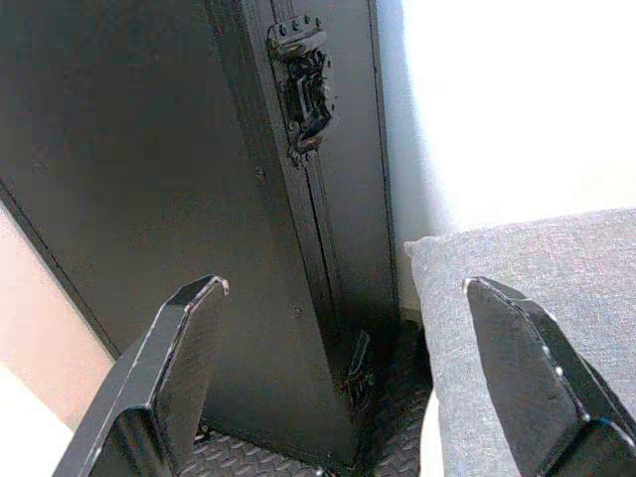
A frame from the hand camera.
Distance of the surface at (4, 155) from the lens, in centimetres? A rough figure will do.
49
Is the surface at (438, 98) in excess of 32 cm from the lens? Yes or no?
yes
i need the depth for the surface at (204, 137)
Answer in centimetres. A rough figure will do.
33
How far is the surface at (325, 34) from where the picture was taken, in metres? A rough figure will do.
0.37
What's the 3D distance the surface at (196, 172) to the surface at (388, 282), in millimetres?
436
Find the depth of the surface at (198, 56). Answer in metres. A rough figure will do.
0.29
